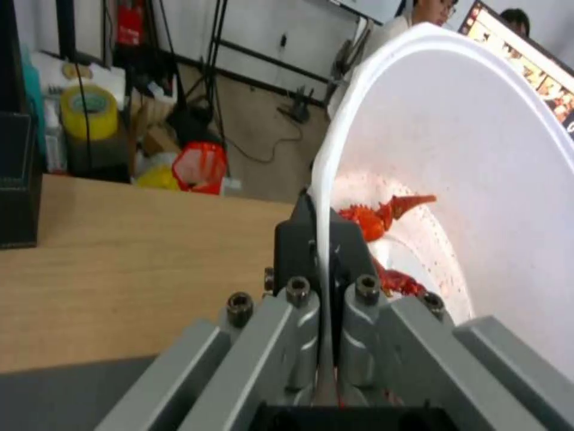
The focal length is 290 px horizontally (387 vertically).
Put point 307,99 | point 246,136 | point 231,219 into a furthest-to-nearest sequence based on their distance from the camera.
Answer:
point 307,99 → point 246,136 → point 231,219

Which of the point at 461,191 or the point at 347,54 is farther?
the point at 347,54

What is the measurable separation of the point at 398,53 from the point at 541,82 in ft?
4.304

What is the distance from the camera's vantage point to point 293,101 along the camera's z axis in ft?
10.602

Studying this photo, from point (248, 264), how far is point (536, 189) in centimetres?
45.4

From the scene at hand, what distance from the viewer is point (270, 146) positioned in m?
2.548

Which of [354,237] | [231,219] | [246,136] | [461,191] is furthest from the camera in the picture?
[246,136]

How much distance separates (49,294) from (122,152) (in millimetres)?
464

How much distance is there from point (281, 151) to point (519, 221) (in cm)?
242.5

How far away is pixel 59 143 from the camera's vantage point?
0.692 m

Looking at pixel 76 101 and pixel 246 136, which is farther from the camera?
pixel 246 136

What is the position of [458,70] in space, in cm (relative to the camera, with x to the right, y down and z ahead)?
(10.8, -6.9, 18.1)

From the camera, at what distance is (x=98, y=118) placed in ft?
2.387

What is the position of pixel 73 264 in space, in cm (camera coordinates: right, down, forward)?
(-32.1, 5.5, 43.1)

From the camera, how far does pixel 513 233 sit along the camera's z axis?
214mm

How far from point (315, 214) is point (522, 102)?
0.527 feet

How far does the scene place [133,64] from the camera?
1948 mm

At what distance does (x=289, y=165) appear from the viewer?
8.226 ft

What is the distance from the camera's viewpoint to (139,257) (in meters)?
0.482

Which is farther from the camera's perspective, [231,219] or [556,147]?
[231,219]

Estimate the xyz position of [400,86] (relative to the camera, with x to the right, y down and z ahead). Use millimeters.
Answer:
(72, -61, 181)

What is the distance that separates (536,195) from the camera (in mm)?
202

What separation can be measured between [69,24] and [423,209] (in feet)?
3.978
